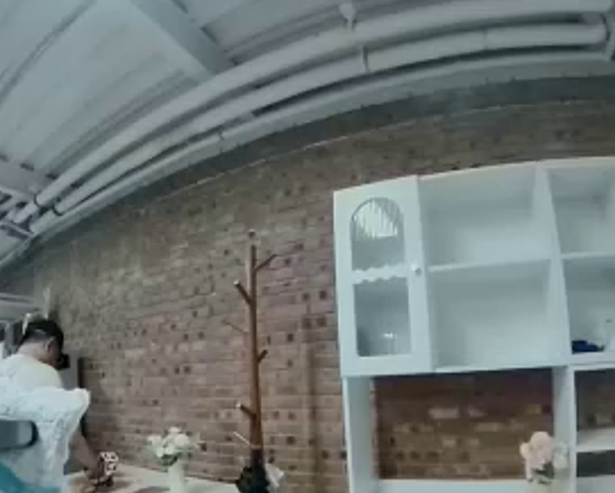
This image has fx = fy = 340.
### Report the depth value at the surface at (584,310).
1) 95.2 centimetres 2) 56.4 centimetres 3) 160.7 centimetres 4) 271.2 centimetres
1) 95.2 centimetres

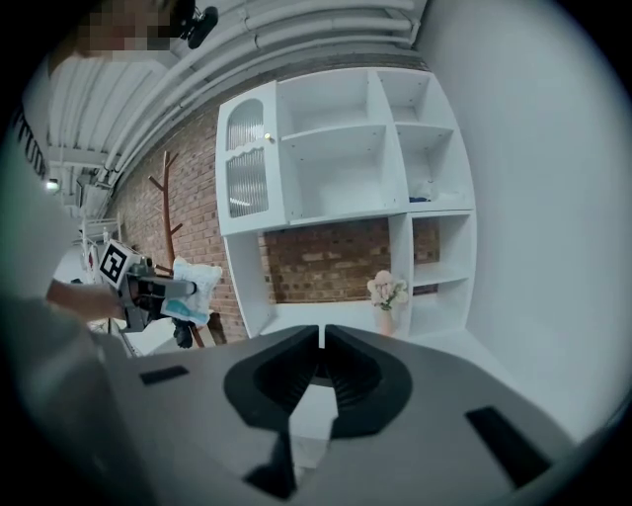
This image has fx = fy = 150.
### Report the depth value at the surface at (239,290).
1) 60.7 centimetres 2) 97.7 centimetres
1) 60.7 centimetres

